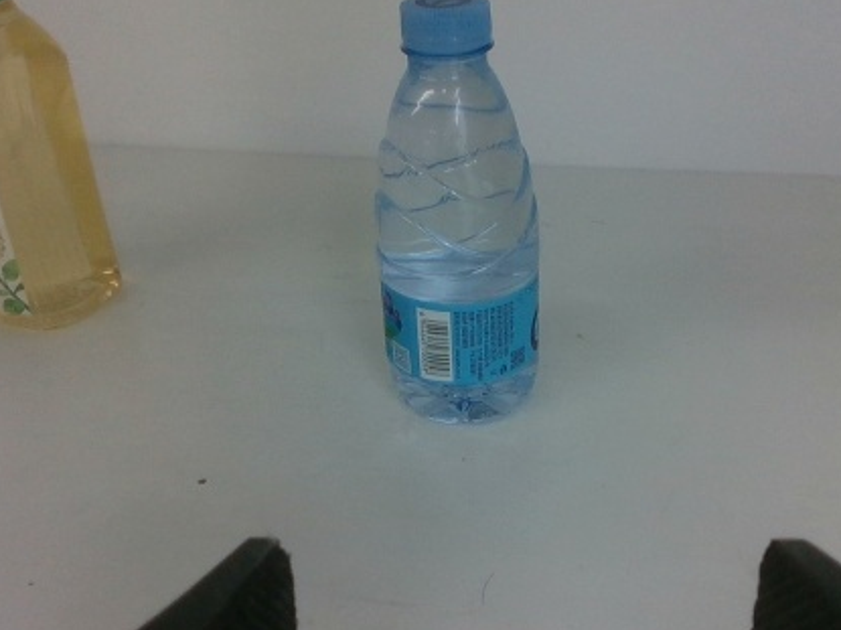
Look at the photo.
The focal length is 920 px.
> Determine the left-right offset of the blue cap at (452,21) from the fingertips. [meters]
0.016 m to the left
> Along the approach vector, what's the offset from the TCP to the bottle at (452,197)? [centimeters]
23.1 cm
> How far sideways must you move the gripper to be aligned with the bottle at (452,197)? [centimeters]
1.6 cm to the left
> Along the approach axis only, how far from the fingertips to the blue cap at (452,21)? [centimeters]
23.0 cm
